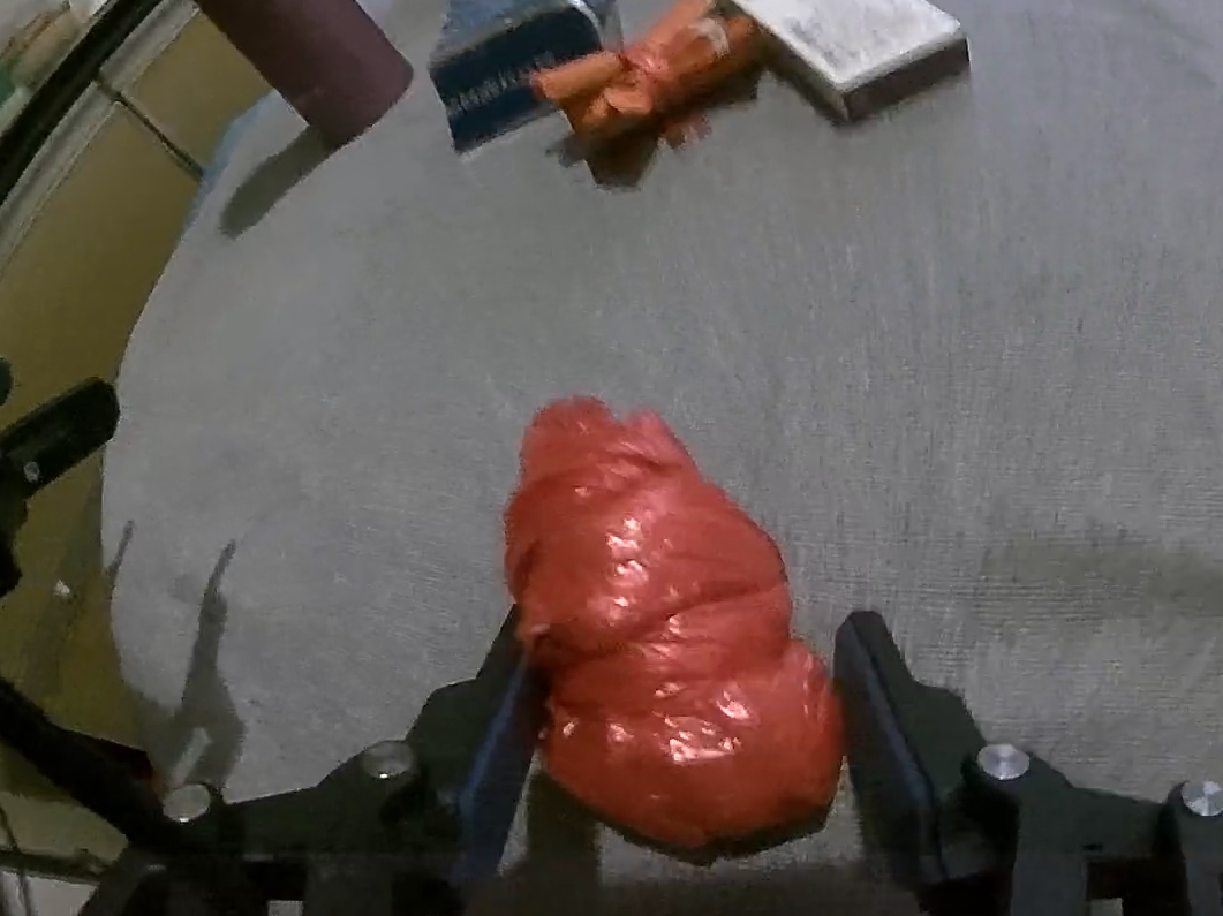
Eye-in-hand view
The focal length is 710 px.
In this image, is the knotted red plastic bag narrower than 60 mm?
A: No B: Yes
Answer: B: Yes
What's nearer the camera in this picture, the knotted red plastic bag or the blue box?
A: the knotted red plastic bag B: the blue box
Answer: A: the knotted red plastic bag
